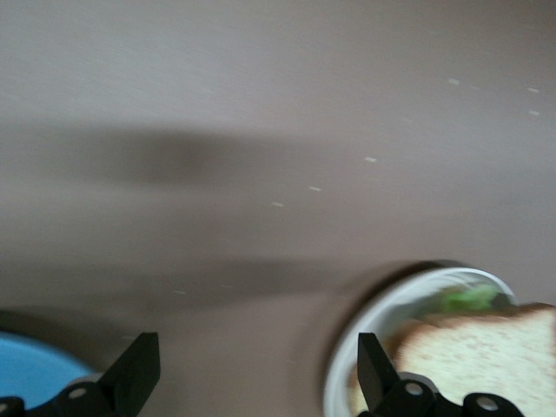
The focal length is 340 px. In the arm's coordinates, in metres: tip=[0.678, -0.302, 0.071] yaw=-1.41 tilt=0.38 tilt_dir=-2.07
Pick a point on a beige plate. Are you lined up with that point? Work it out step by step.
Beige plate: pixel (382, 304)
Where the gripper would land: (231, 266)
Error right in the image ≈ 0.122 m
Error up in the image ≈ -0.053 m
Image right, in the arm's axes = (cos(yaw), sin(yaw)) = (cos(-1.41), sin(-1.41)) = (0.160, -0.987)
Image up, in the arm's axes = (-sin(yaw), cos(yaw)) = (0.987, 0.160)
Move = error right × image right + error up × image up = 0.122 × (0.160, -0.987) + (-0.053) × (0.987, 0.160) = (-0.033, -0.129) m
New position = tip + move = (0.678, -0.302) + (-0.033, -0.129) = (0.645, -0.431) m
Length of the move = √((-0.033)² + (-0.129)²) = 0.133 m
Lined up (within 0.02 m)? 0.133 ≥ 0.02, so no
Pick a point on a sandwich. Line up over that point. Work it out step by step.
Sandwich: pixel (486, 347)
Where the gripper would land: (231, 266)
Error right in the image ≈ 0.187 m
Error up in the image ≈ -0.077 m
Image right, in the arm's axes = (cos(yaw), sin(yaw)) = (cos(-1.41), sin(-1.41)) = (0.160, -0.987)
Image up, in the arm's axes = (-sin(yaw), cos(yaw)) = (0.987, 0.160)
Move = error right × image right + error up × image up = 0.187 × (0.160, -0.987) + (-0.077) × (0.987, 0.160) = (-0.046, -0.197) m
New position = tip + move = (0.678, -0.302) + (-0.046, -0.197) = (0.632, -0.499) m
Length of the move = √((-0.046)² + (-0.197)²) = 0.202 m
Lined up already (within 0.02 m)? 0.202 ≥ 0.02, so no
